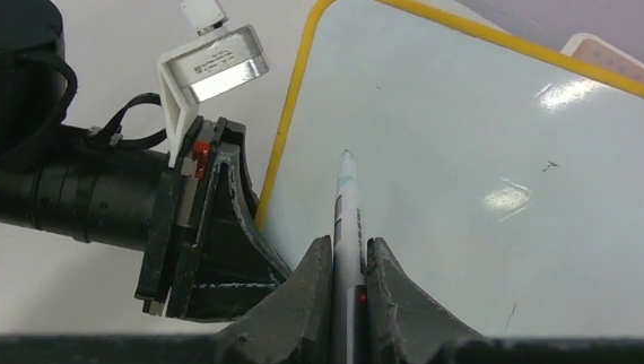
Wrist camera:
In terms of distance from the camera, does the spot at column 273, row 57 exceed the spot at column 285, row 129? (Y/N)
Y
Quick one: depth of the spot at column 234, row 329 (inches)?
3.2 in
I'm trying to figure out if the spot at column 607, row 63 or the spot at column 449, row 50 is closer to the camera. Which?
the spot at column 449, row 50
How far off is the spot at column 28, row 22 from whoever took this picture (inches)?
8.2 in
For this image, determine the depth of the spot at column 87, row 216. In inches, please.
9.5 in
